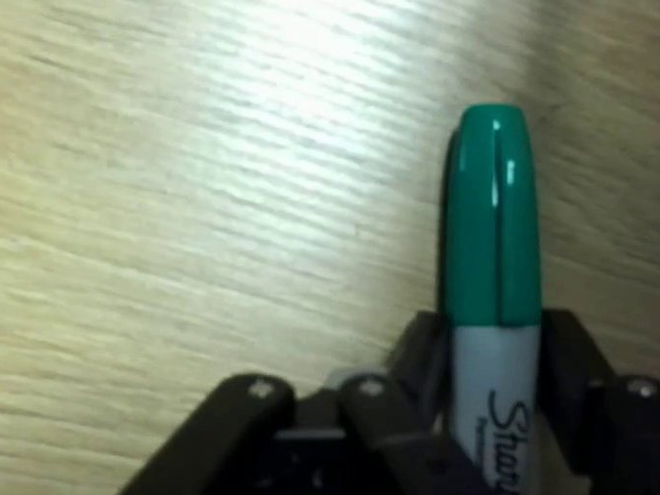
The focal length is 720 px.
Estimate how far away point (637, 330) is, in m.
0.18
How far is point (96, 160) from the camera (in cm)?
17.3
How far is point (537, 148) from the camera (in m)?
0.18
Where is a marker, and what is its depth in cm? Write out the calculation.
Position in the image: (492, 296)
Opposite edges: (443, 305), (540, 305)
Size in the image = 540 - 443 = 97 px
Real size ~ 2.2 cm
Distance from the camera = focal length * real size / size in the image = 720 * 2.2 / 97 = 16.3 cm
